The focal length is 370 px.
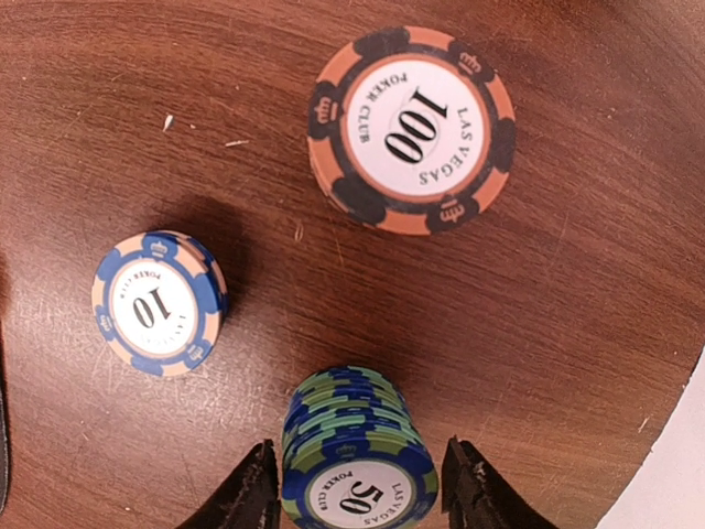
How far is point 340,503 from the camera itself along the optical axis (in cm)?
8.0

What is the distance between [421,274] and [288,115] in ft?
0.199

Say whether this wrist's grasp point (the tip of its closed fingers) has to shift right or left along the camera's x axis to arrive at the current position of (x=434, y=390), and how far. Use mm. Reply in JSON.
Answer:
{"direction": "right", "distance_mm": 24}

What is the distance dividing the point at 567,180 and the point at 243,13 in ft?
0.380

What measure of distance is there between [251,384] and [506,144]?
0.327ft

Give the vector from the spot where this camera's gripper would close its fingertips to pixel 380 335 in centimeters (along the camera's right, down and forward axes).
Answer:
(0.5, -3.2, 2.1)

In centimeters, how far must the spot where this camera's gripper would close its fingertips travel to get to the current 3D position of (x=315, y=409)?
2.0

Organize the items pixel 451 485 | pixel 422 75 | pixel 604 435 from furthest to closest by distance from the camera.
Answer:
1. pixel 604 435
2. pixel 451 485
3. pixel 422 75

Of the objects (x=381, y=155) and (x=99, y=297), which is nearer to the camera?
(x=381, y=155)

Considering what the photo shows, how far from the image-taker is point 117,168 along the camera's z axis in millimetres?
98

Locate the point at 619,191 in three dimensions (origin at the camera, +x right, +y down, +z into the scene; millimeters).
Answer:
(94, -26, 111)

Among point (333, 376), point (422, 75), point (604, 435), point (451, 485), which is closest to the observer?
point (422, 75)

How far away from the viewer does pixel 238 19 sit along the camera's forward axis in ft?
0.305

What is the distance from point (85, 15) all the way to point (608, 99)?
0.618ft

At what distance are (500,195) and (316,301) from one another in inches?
2.53

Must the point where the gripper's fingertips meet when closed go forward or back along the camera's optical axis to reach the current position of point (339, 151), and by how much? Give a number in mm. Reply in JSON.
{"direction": "back", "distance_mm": 29}

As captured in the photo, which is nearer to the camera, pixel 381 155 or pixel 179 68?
pixel 381 155

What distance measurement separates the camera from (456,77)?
62 mm

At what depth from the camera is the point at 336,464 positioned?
0.077 meters

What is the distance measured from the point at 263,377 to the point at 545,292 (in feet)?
0.317

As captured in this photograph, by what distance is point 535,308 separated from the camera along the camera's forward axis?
0.115 m

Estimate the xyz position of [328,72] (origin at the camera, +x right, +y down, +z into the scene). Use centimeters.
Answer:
(-0.5, -3.4, 6.1)

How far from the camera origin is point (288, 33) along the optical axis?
0.095 metres

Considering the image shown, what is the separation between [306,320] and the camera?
110 mm

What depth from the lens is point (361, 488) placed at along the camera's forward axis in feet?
0.260

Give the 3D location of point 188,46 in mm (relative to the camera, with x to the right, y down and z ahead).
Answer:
(-52, -66, 93)

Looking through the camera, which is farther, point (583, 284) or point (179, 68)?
point (583, 284)
